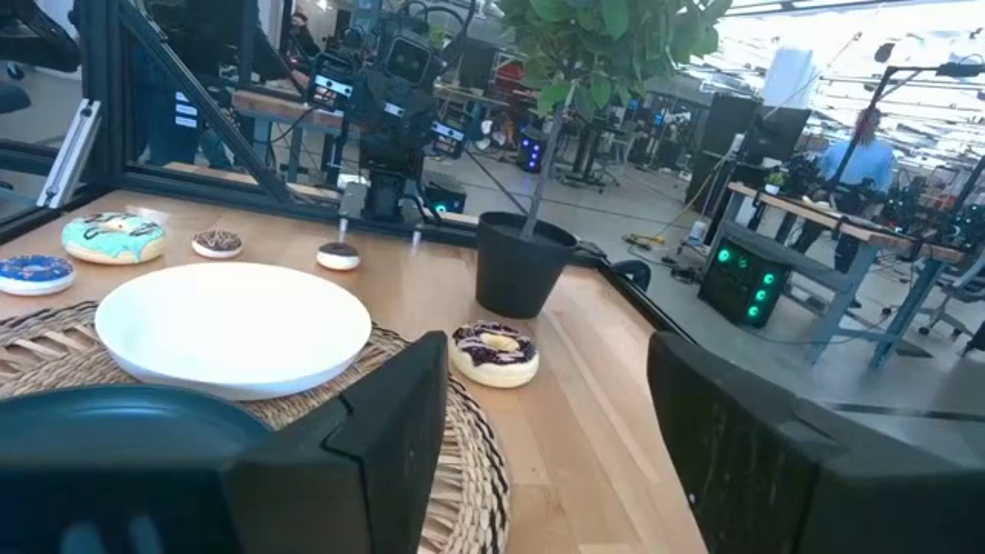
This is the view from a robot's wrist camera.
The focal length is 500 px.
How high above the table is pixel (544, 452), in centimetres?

About 0 centimetres.

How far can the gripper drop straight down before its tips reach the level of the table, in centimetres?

About 19 centimetres.

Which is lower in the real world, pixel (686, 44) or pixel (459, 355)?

Pixel (459, 355).

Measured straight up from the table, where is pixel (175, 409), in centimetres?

About 3 centimetres.

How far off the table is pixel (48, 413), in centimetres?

About 4 centimetres.

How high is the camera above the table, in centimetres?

About 25 centimetres.

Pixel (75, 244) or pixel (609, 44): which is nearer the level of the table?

Pixel (75, 244).

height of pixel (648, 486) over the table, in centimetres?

About 0 centimetres.

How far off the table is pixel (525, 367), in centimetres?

About 2 centimetres.

